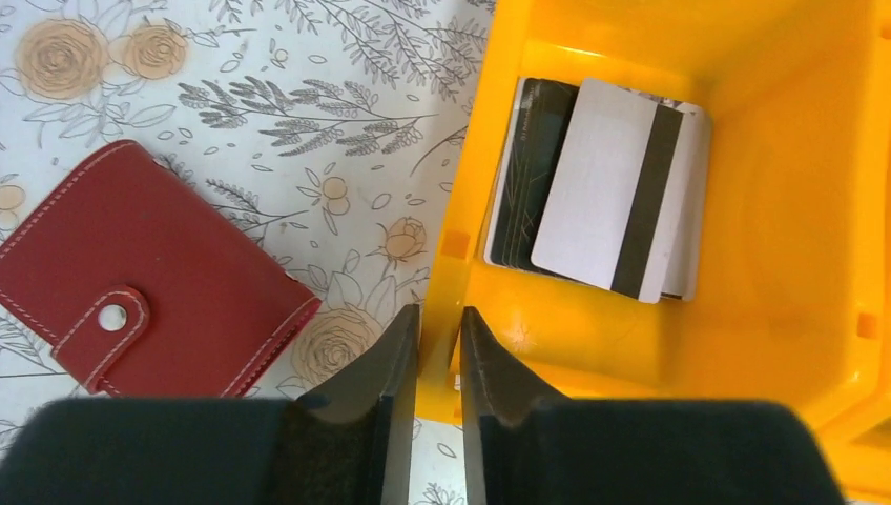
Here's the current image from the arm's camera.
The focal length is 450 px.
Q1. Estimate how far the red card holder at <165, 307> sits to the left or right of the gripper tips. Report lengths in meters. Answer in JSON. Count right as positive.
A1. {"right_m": -0.104}

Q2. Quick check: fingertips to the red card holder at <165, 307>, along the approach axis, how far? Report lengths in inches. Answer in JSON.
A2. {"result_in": 0.5}

